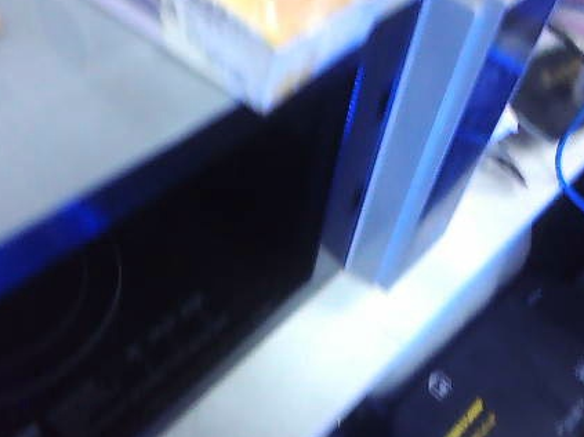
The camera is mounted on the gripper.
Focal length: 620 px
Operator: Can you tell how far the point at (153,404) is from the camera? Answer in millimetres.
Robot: Its depth is about 359 mm.
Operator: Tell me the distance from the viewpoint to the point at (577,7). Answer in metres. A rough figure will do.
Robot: Roughly 0.69 m from the viewpoint.
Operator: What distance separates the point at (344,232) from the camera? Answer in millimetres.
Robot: It's roughly 417 mm from the lens.
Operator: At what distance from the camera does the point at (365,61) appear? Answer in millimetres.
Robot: It's roughly 285 mm from the lens.
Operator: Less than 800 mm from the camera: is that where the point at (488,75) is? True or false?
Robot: True
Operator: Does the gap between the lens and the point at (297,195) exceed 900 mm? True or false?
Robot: False
